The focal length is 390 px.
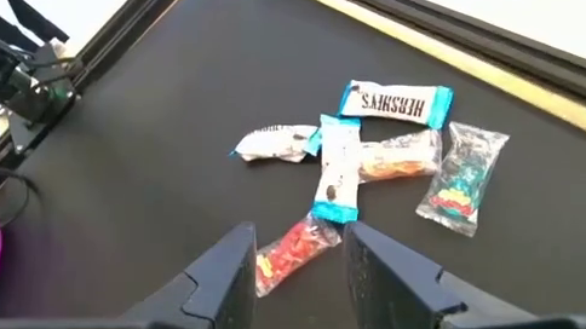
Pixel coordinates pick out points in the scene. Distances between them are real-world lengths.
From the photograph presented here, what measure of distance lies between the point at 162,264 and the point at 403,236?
221mm

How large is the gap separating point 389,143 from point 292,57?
15.7 centimetres

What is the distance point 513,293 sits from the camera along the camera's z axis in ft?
0.79

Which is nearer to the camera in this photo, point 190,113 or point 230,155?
point 230,155

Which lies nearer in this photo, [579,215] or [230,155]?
[579,215]

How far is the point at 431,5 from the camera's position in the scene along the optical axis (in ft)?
1.14

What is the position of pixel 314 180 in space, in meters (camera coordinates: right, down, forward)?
(0.017, 0.014, 0.333)

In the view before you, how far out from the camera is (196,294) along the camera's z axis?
0.207 feet

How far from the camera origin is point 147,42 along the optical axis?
545 mm

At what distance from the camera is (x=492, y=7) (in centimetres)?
32.4

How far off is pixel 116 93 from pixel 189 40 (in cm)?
12.5

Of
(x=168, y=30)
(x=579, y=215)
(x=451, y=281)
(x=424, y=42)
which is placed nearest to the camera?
(x=451, y=281)

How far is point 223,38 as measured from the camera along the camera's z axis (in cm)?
47.2

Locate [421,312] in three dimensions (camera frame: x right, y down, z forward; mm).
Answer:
(21, 24, 64)

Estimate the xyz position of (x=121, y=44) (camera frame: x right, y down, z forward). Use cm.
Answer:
(-25.1, -17.7, 55.9)

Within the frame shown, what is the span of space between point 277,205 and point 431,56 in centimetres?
18.1

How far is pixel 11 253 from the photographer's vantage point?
18.41 inches

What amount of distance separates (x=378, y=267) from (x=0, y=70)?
588mm

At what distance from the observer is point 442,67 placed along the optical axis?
1.083 feet

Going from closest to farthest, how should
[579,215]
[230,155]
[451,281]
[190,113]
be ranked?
[451,281] → [579,215] → [230,155] → [190,113]

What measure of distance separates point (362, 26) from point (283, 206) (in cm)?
19.3

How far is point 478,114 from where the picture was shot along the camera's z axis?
299 mm

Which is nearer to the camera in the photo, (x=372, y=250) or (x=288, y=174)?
(x=372, y=250)
